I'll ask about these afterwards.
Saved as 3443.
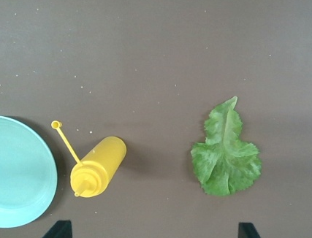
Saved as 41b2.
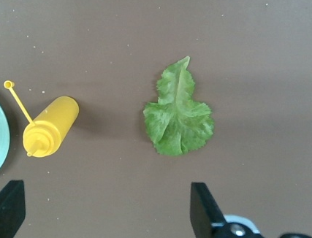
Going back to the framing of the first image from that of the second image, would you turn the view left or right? left
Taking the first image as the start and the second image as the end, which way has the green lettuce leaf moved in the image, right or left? left
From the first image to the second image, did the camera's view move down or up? down
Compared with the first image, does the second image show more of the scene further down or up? down
